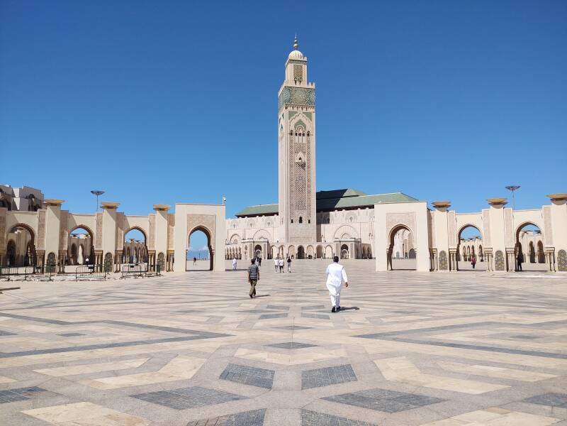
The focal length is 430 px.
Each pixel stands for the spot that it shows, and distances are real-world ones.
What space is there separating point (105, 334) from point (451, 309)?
6.15m

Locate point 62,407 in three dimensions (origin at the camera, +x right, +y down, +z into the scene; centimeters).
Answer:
(-157, 137, 305)

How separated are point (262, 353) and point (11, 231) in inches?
1489

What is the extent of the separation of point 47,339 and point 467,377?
488cm

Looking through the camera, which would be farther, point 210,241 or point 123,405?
point 210,241

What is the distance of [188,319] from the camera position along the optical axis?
7180 millimetres

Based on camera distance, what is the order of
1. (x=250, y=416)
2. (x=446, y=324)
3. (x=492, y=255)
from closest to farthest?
(x=250, y=416), (x=446, y=324), (x=492, y=255)

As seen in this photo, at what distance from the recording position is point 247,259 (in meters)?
60.7

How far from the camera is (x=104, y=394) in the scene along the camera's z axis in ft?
10.9

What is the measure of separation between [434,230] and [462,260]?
107ft

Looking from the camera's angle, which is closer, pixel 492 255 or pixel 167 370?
pixel 167 370

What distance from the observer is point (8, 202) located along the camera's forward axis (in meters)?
42.0

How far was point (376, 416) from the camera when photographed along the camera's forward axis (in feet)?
9.43

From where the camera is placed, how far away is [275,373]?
12.8 feet

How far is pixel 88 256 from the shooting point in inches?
1521

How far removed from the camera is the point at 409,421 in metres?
2.79

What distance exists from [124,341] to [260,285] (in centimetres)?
992

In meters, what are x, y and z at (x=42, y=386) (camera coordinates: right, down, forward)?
(-1.96, 1.41, 3.51)

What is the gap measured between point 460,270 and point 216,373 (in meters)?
27.8

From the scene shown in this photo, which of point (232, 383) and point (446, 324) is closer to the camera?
point (232, 383)

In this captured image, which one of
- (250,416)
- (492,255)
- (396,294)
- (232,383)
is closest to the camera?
(250,416)

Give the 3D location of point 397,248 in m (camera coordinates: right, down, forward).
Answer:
(18.97, 5.93, 71.50)

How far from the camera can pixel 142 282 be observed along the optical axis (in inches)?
689
